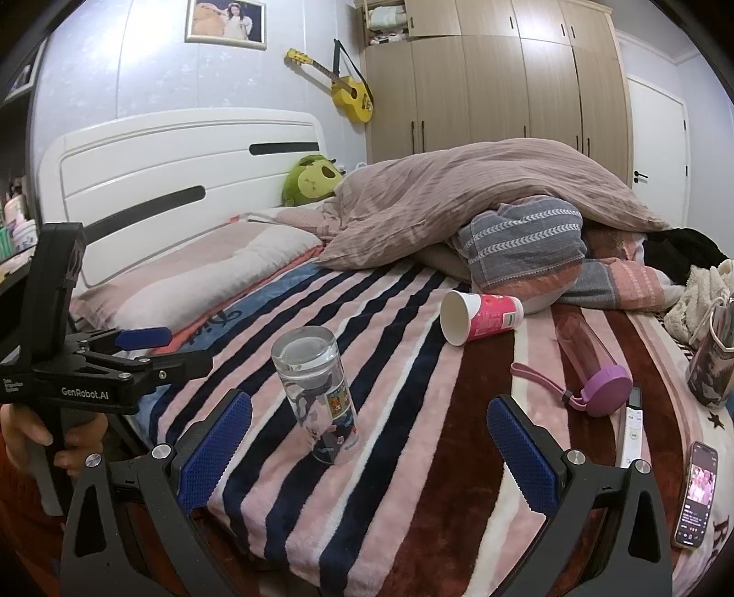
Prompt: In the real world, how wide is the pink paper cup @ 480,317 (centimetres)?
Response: 6.8 centimetres

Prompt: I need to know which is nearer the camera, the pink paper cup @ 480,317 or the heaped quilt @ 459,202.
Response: the pink paper cup

